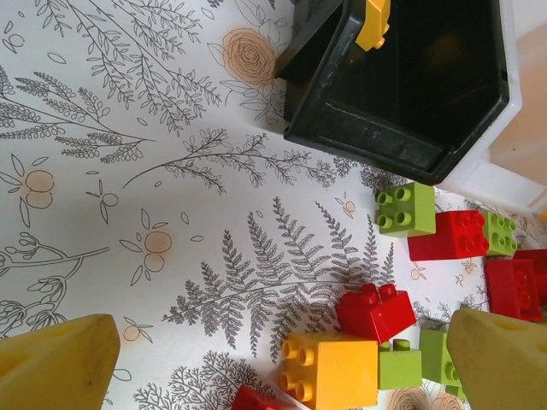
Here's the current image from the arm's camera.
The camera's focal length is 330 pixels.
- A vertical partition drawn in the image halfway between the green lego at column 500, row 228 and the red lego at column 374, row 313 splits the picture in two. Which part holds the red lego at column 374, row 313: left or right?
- left
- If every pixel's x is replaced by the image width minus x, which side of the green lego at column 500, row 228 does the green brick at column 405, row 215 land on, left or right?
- right
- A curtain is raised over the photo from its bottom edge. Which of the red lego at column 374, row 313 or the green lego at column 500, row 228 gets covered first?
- the red lego
